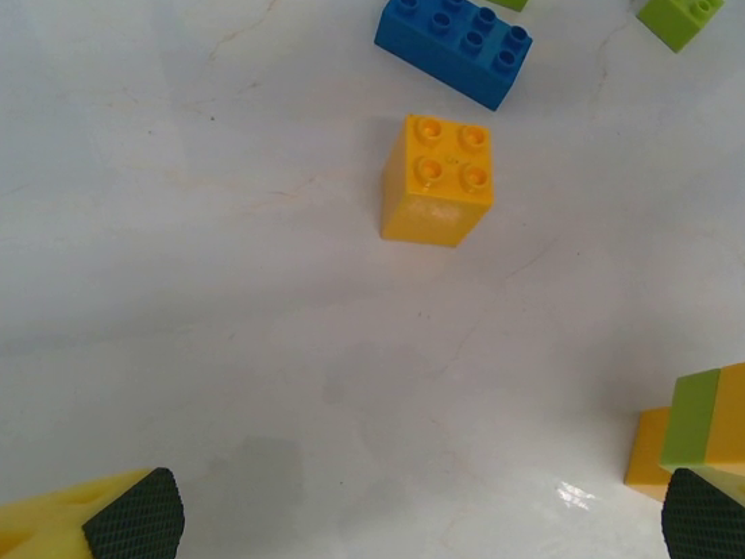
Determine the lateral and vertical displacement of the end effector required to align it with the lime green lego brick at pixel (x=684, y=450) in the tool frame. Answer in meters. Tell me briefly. It's 0.082 m to the right and 0.041 m down.
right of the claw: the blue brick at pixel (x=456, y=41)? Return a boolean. True
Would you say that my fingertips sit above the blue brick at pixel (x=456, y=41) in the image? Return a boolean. False.
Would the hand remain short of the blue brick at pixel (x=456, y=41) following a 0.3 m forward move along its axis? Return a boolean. False
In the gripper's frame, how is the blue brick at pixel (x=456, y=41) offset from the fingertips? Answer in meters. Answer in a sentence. It's 0.016 m to the right, 0.073 m up and 0.183 m forward.
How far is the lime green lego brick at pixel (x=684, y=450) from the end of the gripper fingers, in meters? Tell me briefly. Distance is 0.108 m.
